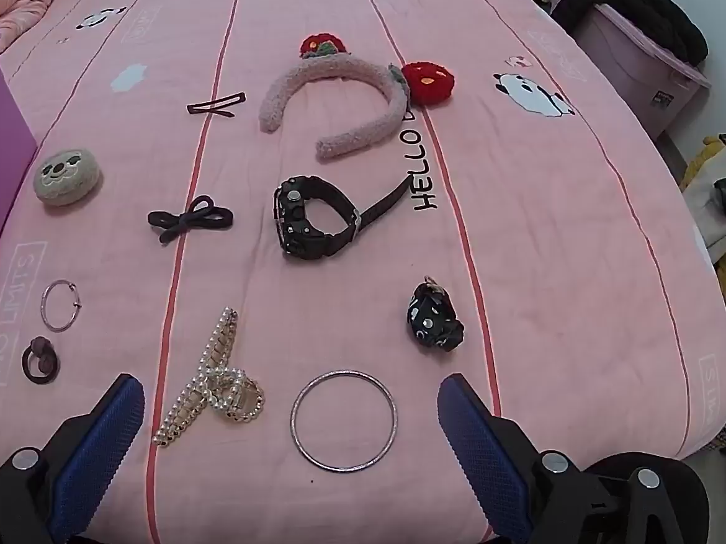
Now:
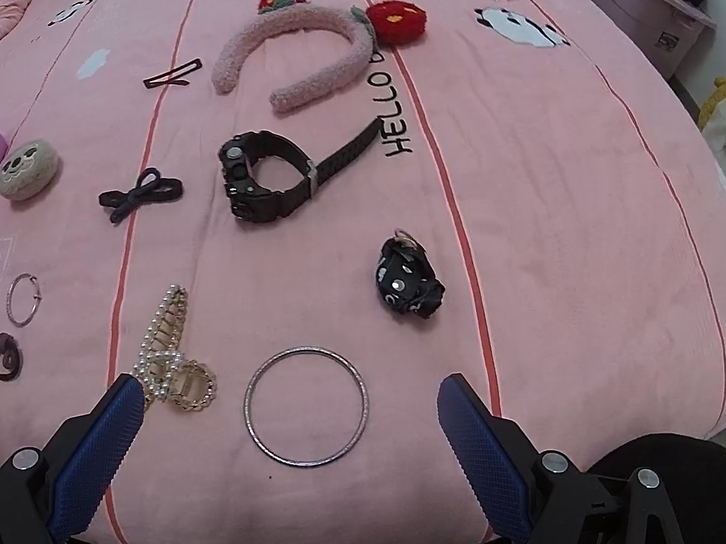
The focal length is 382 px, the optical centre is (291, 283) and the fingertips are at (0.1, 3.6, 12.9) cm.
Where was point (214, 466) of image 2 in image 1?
[259, 472]
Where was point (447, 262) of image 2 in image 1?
[463, 306]
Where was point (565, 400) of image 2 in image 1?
[552, 424]
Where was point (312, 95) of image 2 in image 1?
[353, 147]
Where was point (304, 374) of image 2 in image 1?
[344, 393]
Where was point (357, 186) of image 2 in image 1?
[390, 234]
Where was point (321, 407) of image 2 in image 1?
[357, 422]
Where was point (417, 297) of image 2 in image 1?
[442, 334]
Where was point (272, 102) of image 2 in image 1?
[317, 148]
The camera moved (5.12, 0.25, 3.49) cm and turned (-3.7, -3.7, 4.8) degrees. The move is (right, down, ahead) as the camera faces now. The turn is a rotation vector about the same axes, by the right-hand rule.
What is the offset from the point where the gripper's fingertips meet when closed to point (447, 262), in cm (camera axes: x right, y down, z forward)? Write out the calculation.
In image 1: (463, 306)
Lens distortion: too large to triangulate
Estimated depth ≈ 23.4 cm
Right of the camera ≈ 10.1 cm
Down from the camera ≈ -1.4 cm
From the fingertips = (right, down, depth) - fingertips = (10.1, -1.4, 23.4) - (0.1, 3.6, 12.9) = (10.0, -5.0, 10.5) cm
Between the fingers? no
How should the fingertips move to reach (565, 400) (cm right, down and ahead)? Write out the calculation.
In image 1: (552, 424)
Lens distortion: too large to triangulate
Estimated depth ≈ 18.4 cm
Right of the camera ≈ 17.0 cm
Down from the camera ≈ 7.2 cm
From the fingertips = (right, down, depth) - fingertips = (17.0, 7.2, 18.4) - (0.1, 3.6, 12.9) = (16.9, 3.6, 5.5) cm
Between the fingers? no
